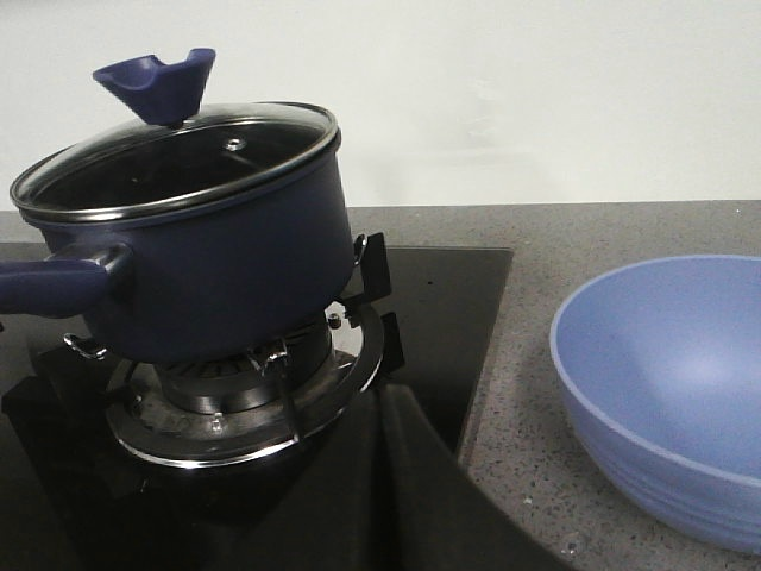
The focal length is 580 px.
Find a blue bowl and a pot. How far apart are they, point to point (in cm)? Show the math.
Blue bowl: at (656, 342), depth ≈ 30.0 cm
Pot: at (196, 232), depth ≈ 25.4 cm
Difference in the image plane ≈ 22.7 cm
Depth difference = 30.0 − 25.4 = 4.6 cm
Distance = √(difference in the image plane² + depth difference²) = √(22.7² + 4.6²) = 23.2 cm
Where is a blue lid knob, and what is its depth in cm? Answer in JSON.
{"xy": [162, 92], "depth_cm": 28.1}
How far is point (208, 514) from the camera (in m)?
0.286
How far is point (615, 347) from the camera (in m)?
0.289
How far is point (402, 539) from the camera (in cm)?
6.8
